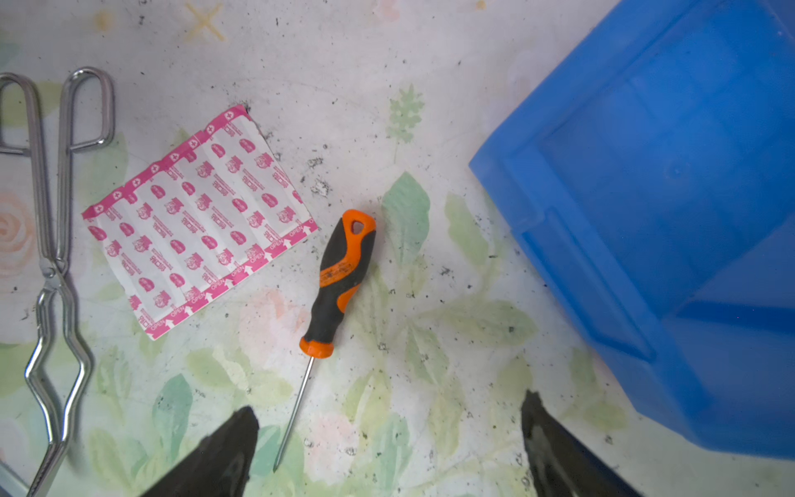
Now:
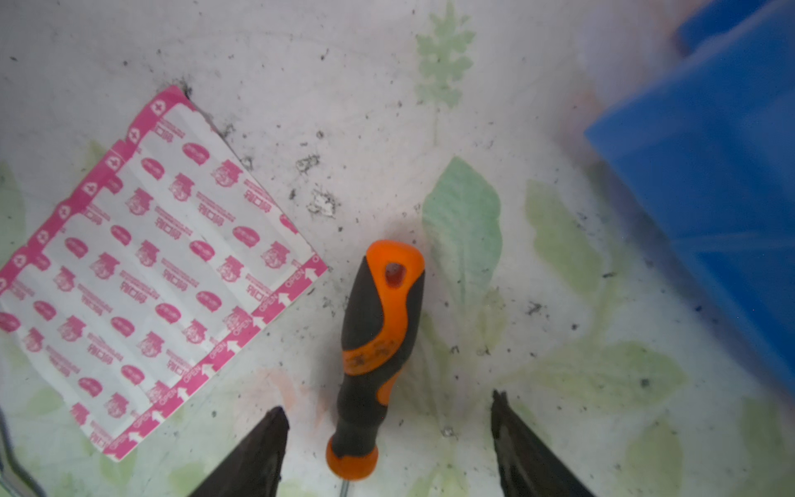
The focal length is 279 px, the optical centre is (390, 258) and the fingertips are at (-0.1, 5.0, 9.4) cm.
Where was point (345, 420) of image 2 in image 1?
[315, 316]
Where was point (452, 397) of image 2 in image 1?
[387, 323]
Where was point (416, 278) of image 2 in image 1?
[369, 231]
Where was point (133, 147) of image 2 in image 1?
[208, 136]
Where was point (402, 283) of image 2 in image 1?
[360, 232]
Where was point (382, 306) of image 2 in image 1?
[347, 243]
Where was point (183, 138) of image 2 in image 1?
[241, 135]
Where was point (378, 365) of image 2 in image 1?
[340, 278]
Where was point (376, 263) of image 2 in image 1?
[347, 220]
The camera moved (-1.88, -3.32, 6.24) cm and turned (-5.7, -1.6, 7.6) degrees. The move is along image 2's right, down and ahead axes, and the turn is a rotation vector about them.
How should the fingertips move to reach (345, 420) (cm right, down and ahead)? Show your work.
In image 1: (315, 316)
Lens distortion: small
With the camera's turn undone = (315, 316) rotated by (5.7, 1.6, -7.6) degrees = (331, 296)
Disparity in y = 296 - 420 = -124 px
Pixels from centre = 296 - 258 = 38 px
Depth = (focal length * move down - pixels from centre * move ahead) / disparity = (279 * (-3.32) - 38 * 6.24) / (-124) = (-926.28 - 237.12) / (-124) = -1163.4 / (-124) = 9.4 cm
Right of the camera ≈ -1.5 cm
Down from the camera ≈ 5.1 cm
Offset = (right, down, depth) - fingertips = (-1.5, 5.1, 9.4) - (-0.1, 5.0, 9.4) = (-1.4, 0.1, 0.0) cm
Between the fingers? yes
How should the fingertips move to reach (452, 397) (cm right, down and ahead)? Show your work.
In image 1: (387, 323)
Lens distortion: small
With the camera's turn undone = (387, 323) rotated by (5.7, 1.6, -7.6) degrees = (401, 294)
Disparity in y = 294 - 397 = -103 px
Pixels from centre = 294 - 258 = 36 px
Depth = (focal length * move down - pixels from centre * move ahead) / disparity = (279 * (-3.32) - 36 * 6.24) / (-103) = (-926.28 - 224.64) / (-103) = -1150.92 / (-103) = 11.2 cm
Right of the camera ≈ 2.5 cm
Down from the camera ≈ 5.2 cm
Offset = (right, down, depth) - fingertips = (2.5, 5.2, 11.2) - (-0.1, 5.0, 9.4) = (2.6, 0.2, 1.8) cm
Between the fingers? maybe
